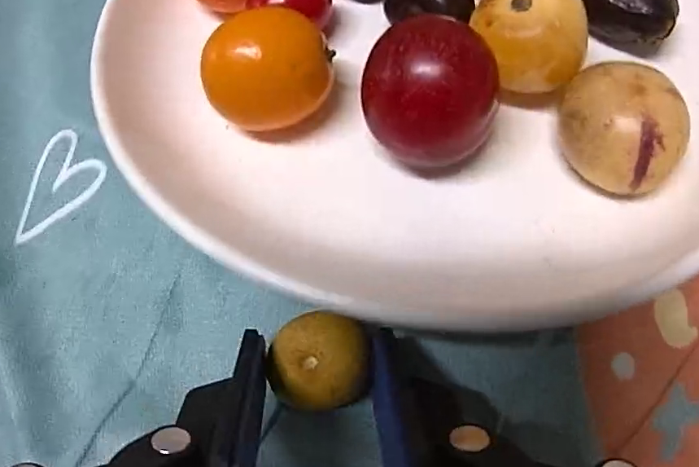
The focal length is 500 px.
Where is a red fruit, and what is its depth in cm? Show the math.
Position in the image: (430, 89)
Endpoints: (361, 91), (497, 91)
Apparent size = 497 - 361 = 136 px
True size ≈ 3.5 cm
Distance from the camera = focal length · true size / apparent size = 500 · 3.5 / 136 = 12.9 cm
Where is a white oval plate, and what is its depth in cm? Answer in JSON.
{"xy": [501, 243], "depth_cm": 13.0}
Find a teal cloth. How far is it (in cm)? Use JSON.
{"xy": [67, 342], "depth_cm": 14.7}
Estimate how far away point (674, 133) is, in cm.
10.7
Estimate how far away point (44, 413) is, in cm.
13.7
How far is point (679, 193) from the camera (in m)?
0.115
